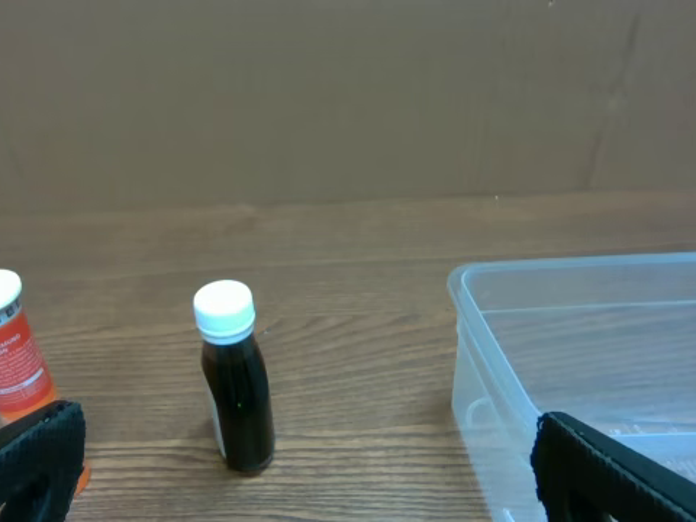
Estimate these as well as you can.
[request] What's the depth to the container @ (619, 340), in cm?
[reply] Approximately 30.6cm.
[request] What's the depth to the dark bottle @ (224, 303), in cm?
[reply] Approximately 23.1cm.
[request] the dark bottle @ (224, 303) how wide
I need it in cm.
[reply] Approximately 3.0cm.
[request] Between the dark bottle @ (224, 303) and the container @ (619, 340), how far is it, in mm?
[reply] Approximately 259mm.
